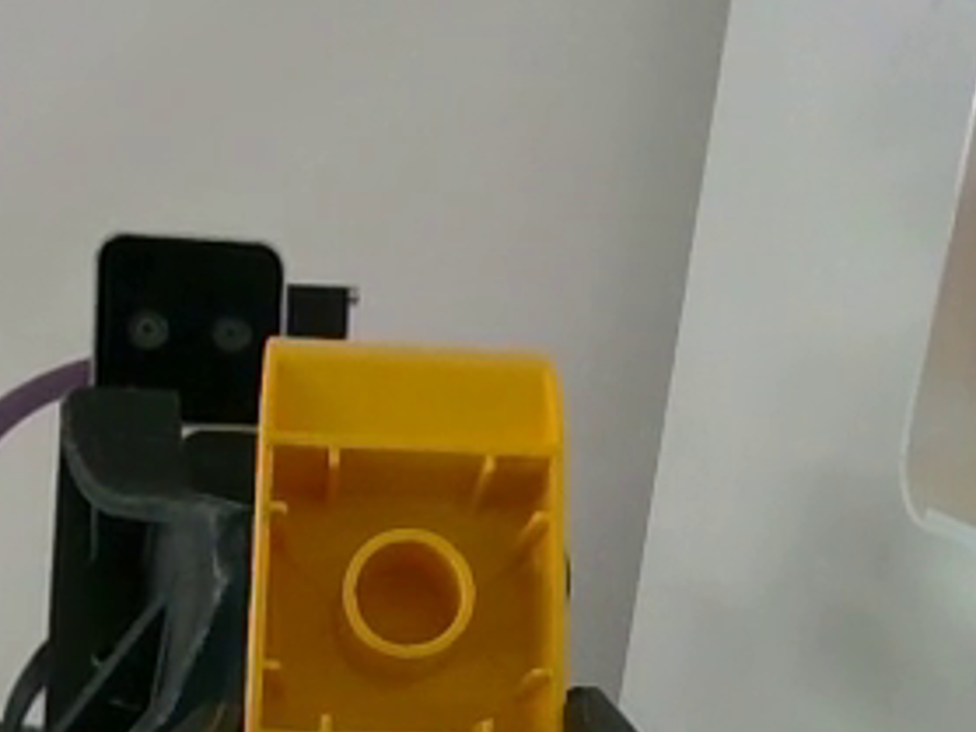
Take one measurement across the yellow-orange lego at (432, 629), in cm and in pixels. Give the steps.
Real span ≈ 3.2 cm
Edge pixels: (254, 623), (565, 634)
Span in the image = √((565 − 254)² + (634 − 623)²) = 311 px
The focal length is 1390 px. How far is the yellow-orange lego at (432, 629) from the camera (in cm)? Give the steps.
Depth = focal length × real span / span in the image = 1390 × 3.2 / 311 = 14.3 cm
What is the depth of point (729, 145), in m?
0.621
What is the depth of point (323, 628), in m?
0.142
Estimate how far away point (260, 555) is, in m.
0.138
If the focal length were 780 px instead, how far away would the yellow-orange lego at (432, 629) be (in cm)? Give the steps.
Depth = focal length × real span / span in the image = 780 × 3.2 / 311 = 8.0 cm
